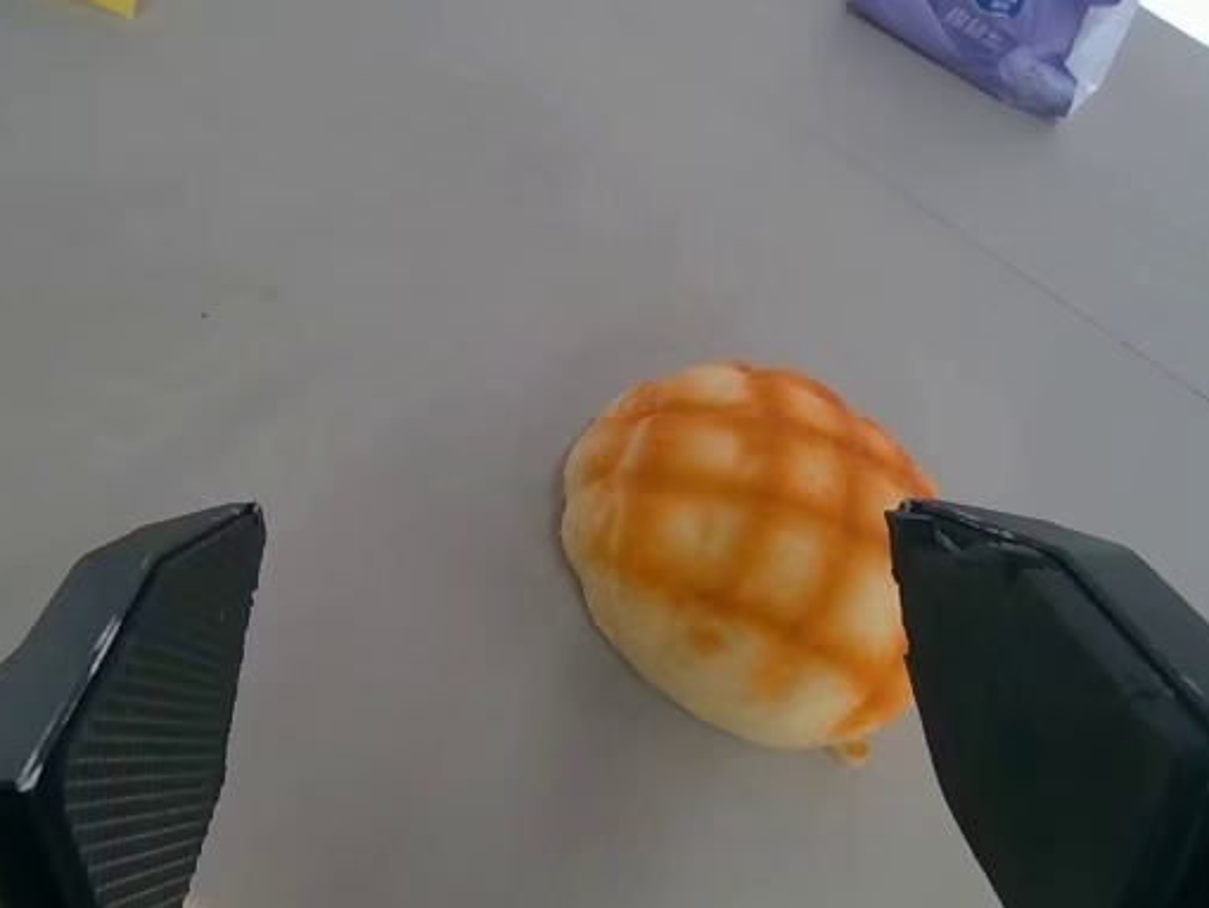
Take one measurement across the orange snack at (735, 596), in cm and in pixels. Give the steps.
Actual size ≈ 8.2 cm
Opposite edges: (719, 726), (764, 371)
Size in the image = √((764 − 719)² + (726 − 371)²) = 358 px
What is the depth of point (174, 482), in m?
0.192
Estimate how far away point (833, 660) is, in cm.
18.8
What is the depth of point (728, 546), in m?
0.188
